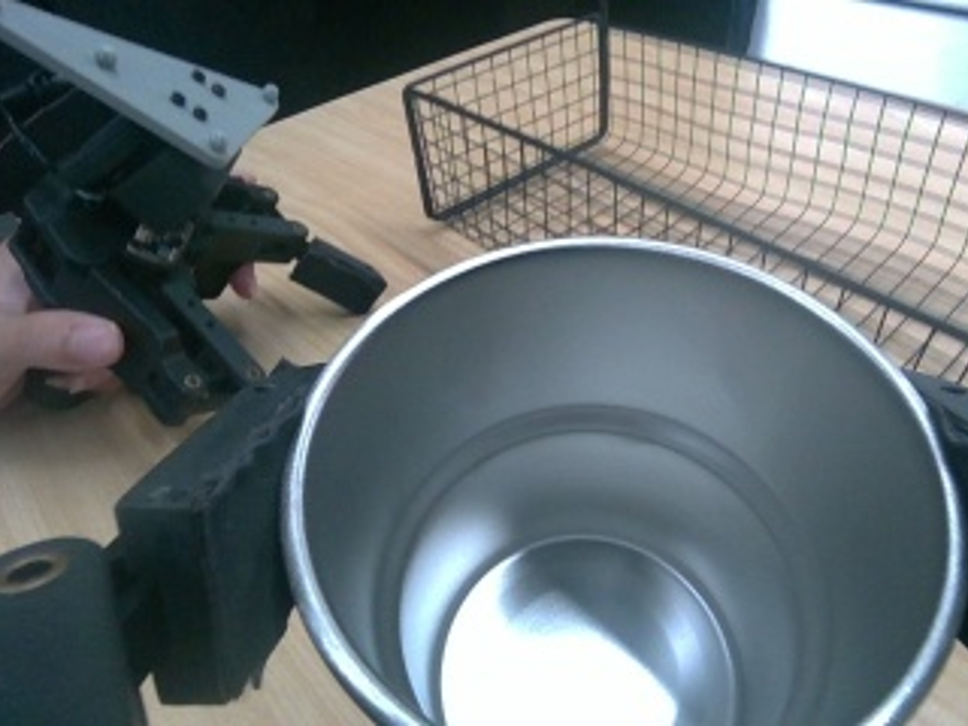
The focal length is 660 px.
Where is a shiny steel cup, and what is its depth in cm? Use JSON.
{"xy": [624, 530], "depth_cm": 12.4}
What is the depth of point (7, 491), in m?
0.261
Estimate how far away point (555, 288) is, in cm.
9.4
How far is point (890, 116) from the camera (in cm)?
46.3
